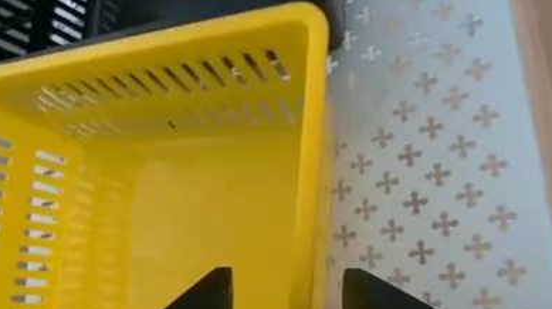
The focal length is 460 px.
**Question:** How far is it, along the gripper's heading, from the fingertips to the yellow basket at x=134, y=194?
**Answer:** That'd be 93 millimetres.

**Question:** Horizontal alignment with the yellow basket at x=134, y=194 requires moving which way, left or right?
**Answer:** Confirmed: left.

